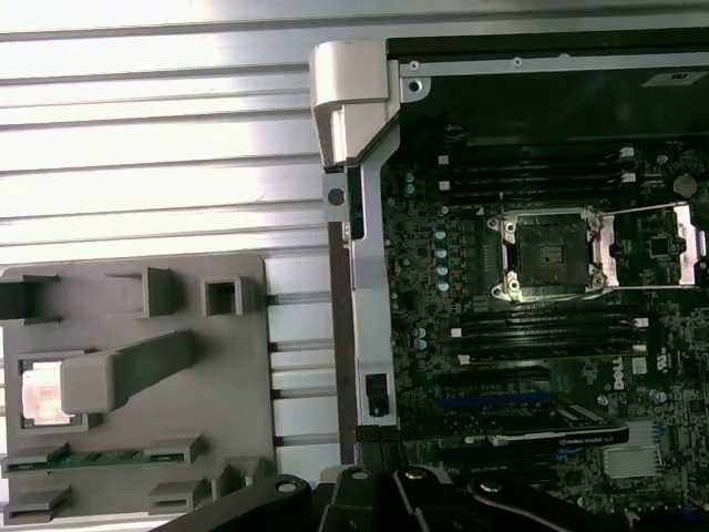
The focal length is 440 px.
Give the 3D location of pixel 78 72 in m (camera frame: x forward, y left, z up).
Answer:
(0.376, 0.237, 0.171)

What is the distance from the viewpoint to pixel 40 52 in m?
0.376

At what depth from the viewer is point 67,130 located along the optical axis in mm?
375

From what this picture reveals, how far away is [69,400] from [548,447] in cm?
28.7

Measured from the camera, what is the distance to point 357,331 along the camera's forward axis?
204mm

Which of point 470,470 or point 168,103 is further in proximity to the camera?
point 168,103

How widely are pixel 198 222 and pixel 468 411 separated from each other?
26.6 centimetres

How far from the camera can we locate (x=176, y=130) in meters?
0.376

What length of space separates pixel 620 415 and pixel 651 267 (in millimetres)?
124

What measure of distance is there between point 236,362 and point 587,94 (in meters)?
0.314

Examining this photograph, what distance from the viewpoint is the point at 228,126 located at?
0.377 metres

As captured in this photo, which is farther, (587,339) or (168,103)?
(168,103)

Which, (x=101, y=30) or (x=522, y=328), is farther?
(x=101, y=30)

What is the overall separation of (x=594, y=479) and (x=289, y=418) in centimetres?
25.4

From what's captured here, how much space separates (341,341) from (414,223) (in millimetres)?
112

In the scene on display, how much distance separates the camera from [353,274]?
21.2cm

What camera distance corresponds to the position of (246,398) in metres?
0.365

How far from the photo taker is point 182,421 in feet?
1.189

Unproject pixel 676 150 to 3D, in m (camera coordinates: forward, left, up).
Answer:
(0.362, -0.270, 0.100)

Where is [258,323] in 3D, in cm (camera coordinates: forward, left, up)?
(36.7, 7.8, -4.4)

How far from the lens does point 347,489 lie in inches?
3.99
